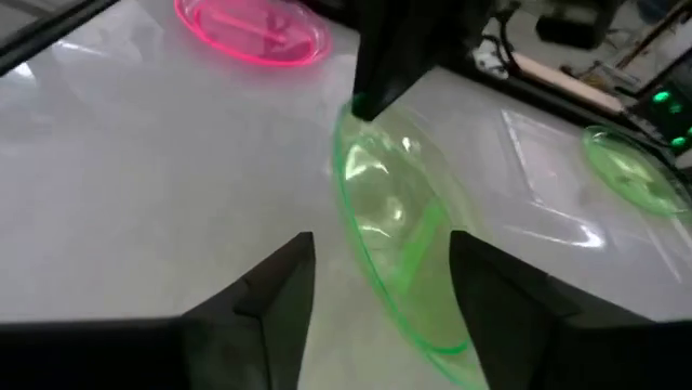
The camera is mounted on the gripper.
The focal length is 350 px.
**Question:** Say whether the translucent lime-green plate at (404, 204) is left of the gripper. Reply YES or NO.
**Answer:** NO.

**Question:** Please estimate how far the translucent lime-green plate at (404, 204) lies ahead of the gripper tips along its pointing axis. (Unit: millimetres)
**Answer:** About 175 mm.

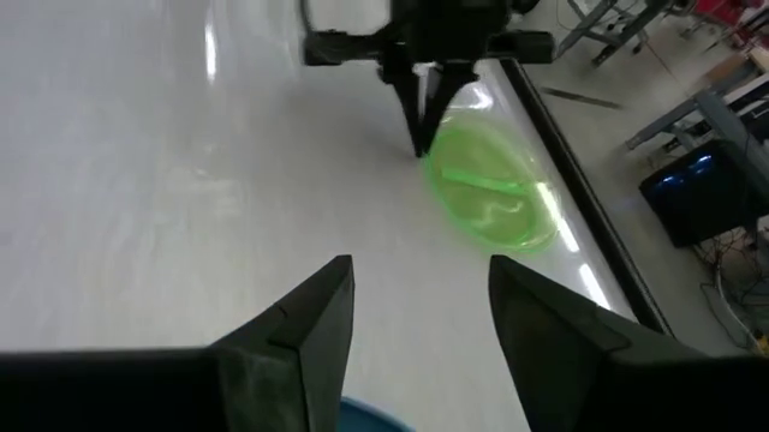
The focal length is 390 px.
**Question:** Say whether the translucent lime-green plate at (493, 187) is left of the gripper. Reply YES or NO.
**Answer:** NO.

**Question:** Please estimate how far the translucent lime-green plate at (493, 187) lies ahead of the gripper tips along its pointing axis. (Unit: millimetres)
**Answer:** About 265 mm.

